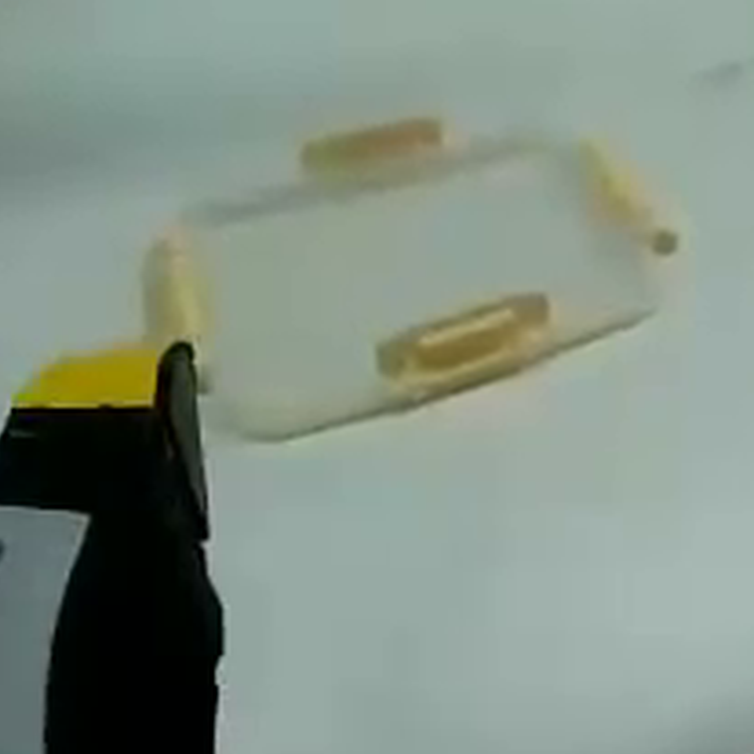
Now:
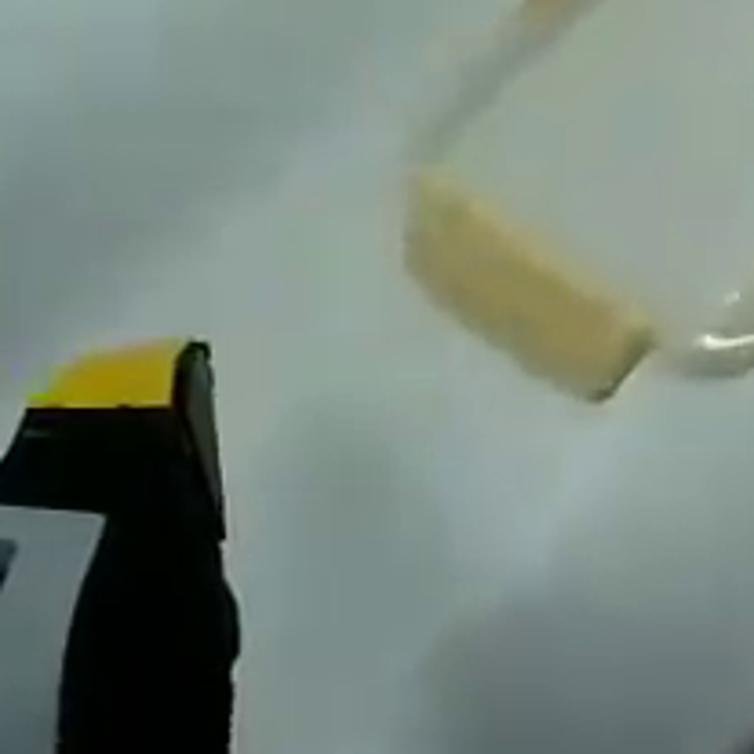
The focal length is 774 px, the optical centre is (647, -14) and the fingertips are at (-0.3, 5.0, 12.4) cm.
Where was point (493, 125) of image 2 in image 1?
[245, 233]
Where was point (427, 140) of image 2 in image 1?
[199, 215]
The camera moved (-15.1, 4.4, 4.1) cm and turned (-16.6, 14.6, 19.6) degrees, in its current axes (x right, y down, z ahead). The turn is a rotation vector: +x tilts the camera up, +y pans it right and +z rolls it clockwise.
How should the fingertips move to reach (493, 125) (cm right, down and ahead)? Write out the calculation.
In image 1: (245, 233)
Lens distortion: too large to triangulate
Depth by eye ≈ 20.5 cm
Right of the camera ≈ -4.2 cm
Down from the camera ≈ 3.8 cm
Offset = (right, down, depth) - fingertips = (-4.2, 3.8, 20.5) - (-0.3, 5.0, 12.4) = (-3.9, -1.2, 8.1) cm
Between the fingers? no
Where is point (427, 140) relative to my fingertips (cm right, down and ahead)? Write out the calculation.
In image 1: (199, 215)
Lens distortion: too large to triangulate
Depth by eye ≈ 20.0 cm
Right of the camera ≈ -5.9 cm
Down from the camera ≈ 4.1 cm
Offset = (right, down, depth) - fingertips = (-5.9, 4.1, 20.0) - (-0.3, 5.0, 12.4) = (-5.6, -0.9, 7.6) cm
Between the fingers? no
